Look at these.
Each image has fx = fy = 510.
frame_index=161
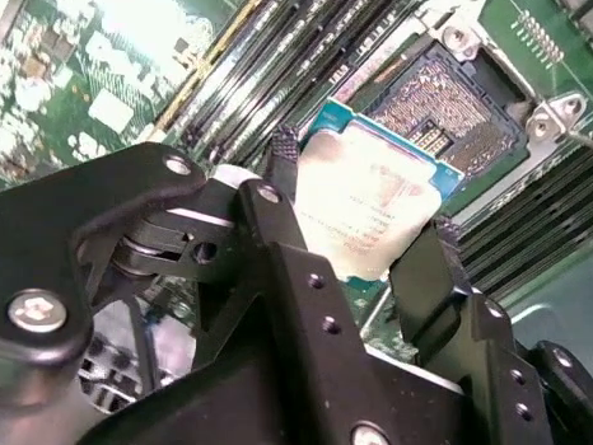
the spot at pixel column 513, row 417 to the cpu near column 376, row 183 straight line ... 8 centimeters
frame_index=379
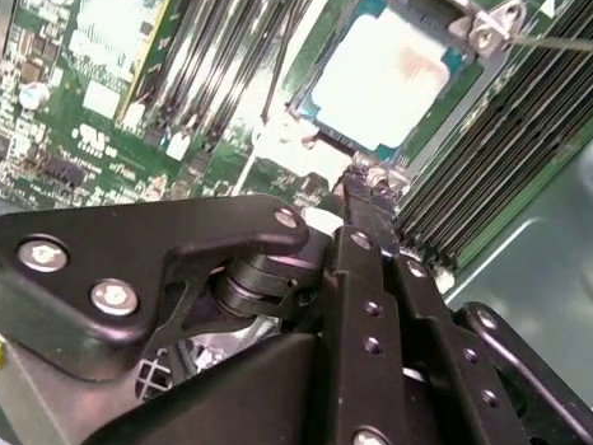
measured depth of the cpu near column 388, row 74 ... 19 centimeters
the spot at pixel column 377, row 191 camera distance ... 16 centimeters
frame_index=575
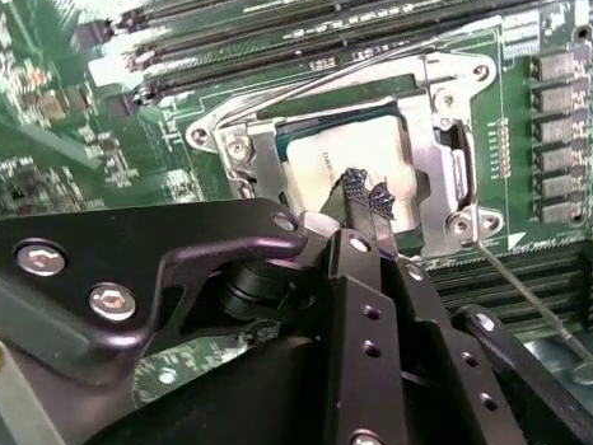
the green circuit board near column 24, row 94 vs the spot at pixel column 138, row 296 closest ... The spot at pixel column 138, row 296
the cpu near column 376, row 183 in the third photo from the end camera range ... 14 centimeters
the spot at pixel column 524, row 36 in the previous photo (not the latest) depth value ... 19 centimeters
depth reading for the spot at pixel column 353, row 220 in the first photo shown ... 15 centimeters
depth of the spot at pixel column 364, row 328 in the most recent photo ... 9 centimeters
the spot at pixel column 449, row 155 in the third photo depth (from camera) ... 16 centimeters
